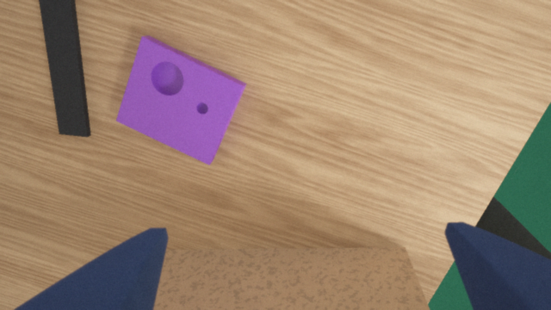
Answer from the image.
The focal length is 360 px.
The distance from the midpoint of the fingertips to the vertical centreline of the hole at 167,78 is 11 centimetres.
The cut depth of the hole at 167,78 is 1 centimetre.
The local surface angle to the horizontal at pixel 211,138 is 0 degrees.
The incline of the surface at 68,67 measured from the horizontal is 0 degrees.
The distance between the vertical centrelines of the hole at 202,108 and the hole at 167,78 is 3 centimetres.
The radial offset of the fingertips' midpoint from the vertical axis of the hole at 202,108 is 8 centimetres.
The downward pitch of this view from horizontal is 69 degrees.
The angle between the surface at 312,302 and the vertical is 0 degrees.
